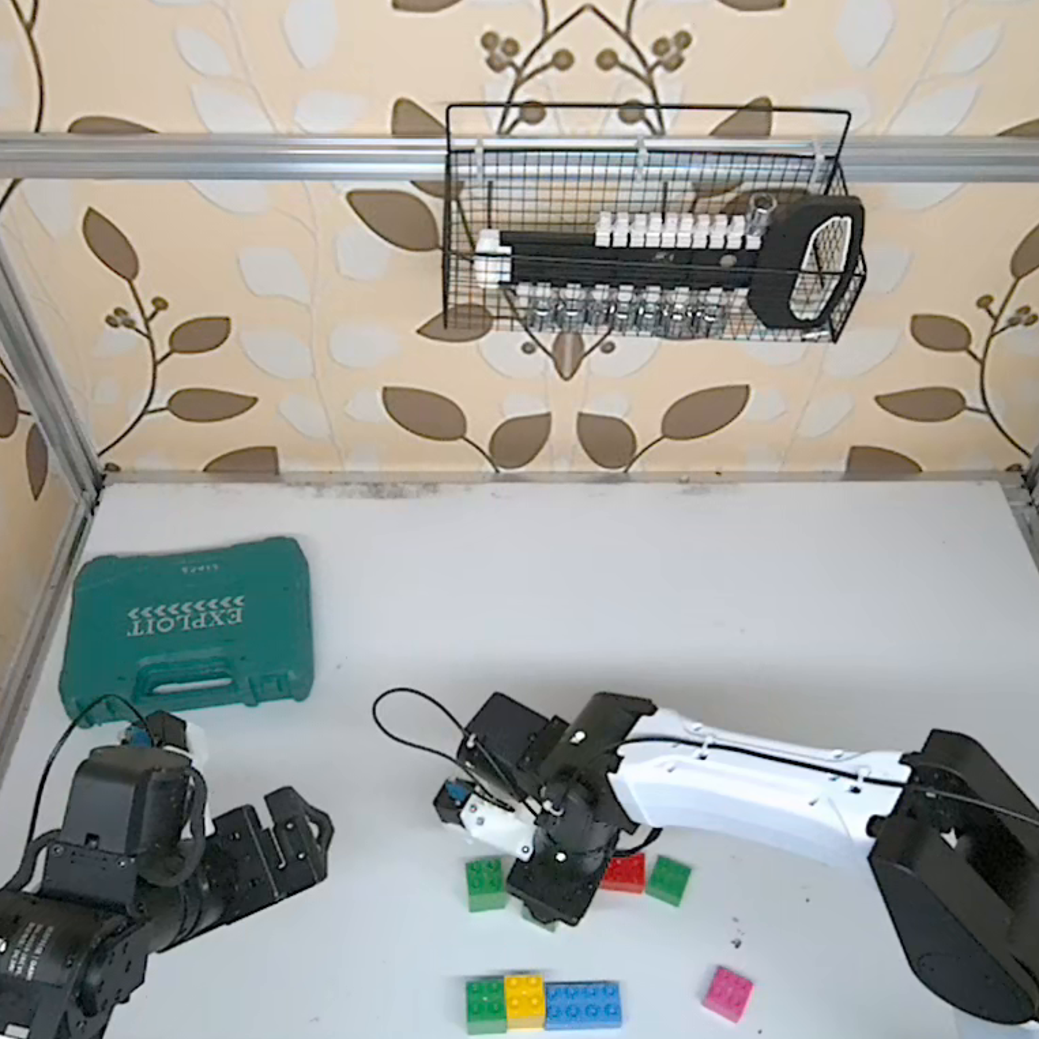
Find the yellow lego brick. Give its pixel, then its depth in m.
(526, 993), 0.816 m
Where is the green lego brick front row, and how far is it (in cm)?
(485, 1000), 81.4 cm
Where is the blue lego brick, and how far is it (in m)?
(565, 1004), 0.830 m
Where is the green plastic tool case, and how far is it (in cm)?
(232, 625), 103.2 cm
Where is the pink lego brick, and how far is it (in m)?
(727, 994), 0.830 m
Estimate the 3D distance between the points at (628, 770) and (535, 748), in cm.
10.8
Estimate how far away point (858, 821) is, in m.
0.515
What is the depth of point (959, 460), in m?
1.243
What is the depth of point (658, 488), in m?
1.227
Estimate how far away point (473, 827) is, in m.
0.817
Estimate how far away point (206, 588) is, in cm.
107.0
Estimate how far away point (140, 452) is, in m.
1.241
